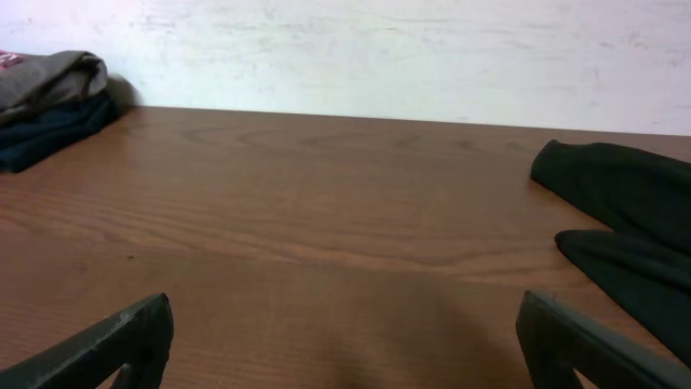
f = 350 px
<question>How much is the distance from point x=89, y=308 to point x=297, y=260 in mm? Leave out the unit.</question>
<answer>172</answer>
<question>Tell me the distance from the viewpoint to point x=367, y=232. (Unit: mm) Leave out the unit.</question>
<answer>357</answer>
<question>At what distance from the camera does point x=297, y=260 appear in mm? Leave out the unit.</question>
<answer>324</answer>
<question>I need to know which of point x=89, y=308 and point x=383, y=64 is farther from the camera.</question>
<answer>point x=383, y=64</answer>
